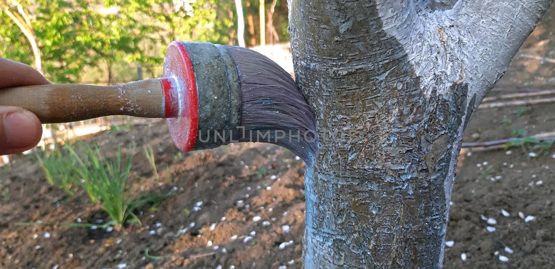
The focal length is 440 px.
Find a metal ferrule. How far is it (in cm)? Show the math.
Pixel: (215, 94)
Edge pixels: (210, 43), (221, 145)
Apparent size = √((221 − 210)² + (145 − 43)²) = 103 px
Real size ≈ 5.4 cm
Distance from the camera = focal length × real size ÷ apparent size = 440 × 5.4 ÷ 103 = 23.1 cm
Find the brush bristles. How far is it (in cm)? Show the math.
Pixel: (273, 104)
Edge pixels: (234, 46), (307, 160)
Apparent size = √((307 − 234)² + (160 − 46)²) = 135 px
Real size ≈ 7.7 cm
Distance from the camera = focal length × real size ÷ apparent size = 440 × 7.7 ÷ 135 = 25.1 cm
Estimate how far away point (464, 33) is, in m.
0.242
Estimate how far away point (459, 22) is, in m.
0.244
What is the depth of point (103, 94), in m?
0.228
